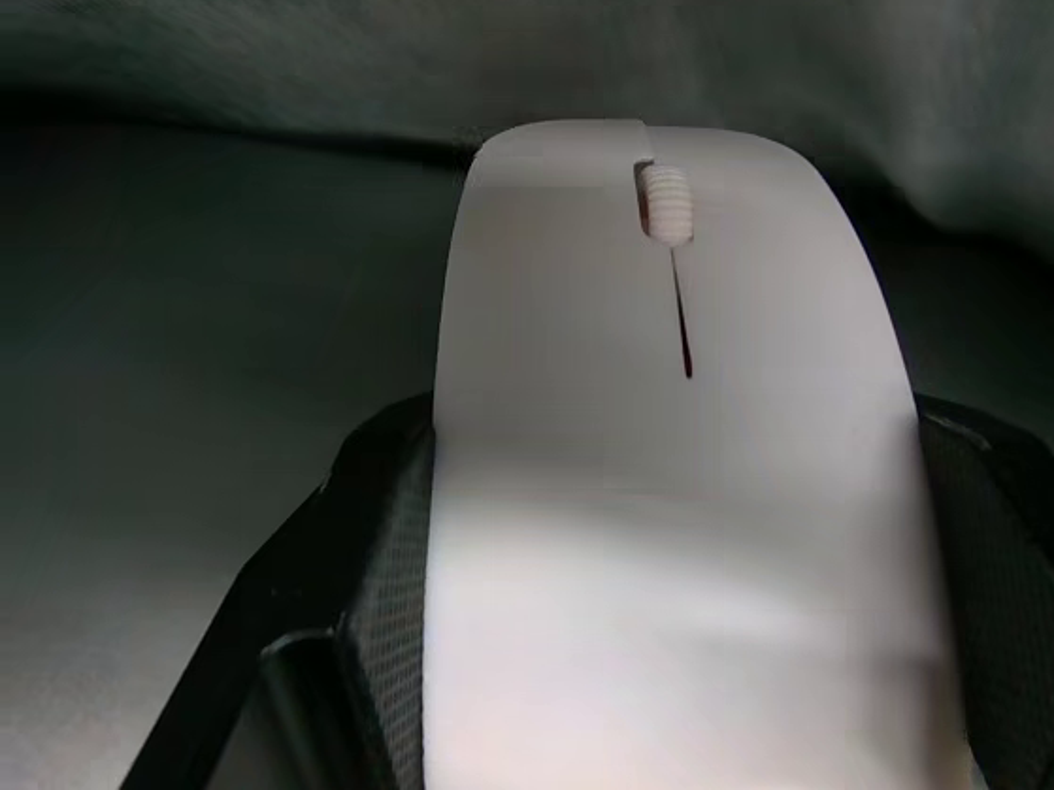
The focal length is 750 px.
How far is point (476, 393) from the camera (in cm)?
8.3
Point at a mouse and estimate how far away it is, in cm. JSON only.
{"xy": [685, 583], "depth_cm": 7.4}
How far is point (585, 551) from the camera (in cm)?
7.5
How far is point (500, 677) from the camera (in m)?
0.072
